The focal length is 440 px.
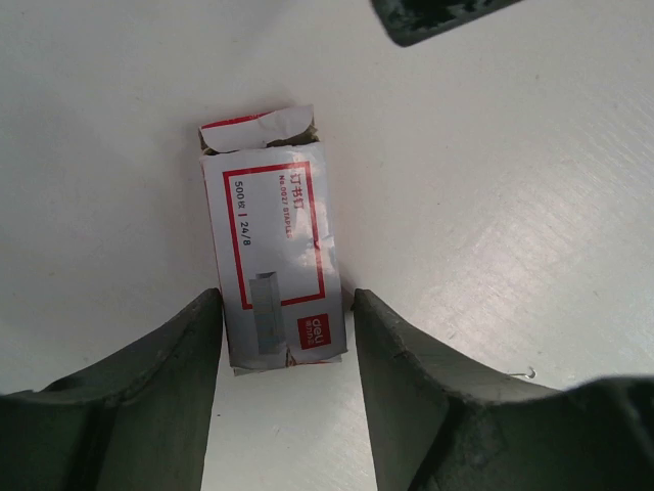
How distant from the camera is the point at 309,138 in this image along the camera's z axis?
133 mm

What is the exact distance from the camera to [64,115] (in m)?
0.139

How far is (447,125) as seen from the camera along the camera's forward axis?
0.147 metres

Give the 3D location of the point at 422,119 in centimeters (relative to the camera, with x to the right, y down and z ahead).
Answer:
(3.1, -4.1, 14.6)

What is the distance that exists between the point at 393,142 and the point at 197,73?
0.068 meters

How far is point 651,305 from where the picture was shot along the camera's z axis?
159mm

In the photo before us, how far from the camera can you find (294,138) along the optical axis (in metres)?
0.132

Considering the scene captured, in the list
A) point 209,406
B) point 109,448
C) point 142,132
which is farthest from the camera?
point 142,132

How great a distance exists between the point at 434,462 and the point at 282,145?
3.68 inches

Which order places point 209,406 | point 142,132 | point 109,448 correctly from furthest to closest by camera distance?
point 142,132 → point 209,406 → point 109,448

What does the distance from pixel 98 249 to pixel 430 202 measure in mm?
114

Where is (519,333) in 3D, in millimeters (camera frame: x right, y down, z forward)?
(66, 31, 158)

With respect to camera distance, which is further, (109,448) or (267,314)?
(267,314)

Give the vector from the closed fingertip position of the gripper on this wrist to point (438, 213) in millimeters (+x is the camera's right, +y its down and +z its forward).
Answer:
(51, -29, 2)

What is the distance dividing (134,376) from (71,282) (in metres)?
0.091

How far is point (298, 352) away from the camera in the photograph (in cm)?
13.7

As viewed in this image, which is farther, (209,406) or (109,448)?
(209,406)

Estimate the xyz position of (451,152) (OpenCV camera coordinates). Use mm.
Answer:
(40, -30, 148)

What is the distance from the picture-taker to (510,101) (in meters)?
0.147

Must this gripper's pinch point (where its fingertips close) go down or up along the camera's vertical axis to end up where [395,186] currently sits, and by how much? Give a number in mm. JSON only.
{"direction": "up", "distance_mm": 38}

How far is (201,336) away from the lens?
10.9 centimetres

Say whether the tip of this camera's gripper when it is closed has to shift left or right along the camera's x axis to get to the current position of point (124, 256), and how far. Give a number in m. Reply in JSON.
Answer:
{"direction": "left", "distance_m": 0.056}

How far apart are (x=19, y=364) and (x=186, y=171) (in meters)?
0.093

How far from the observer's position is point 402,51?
14.3 centimetres

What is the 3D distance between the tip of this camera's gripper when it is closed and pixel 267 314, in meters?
0.016
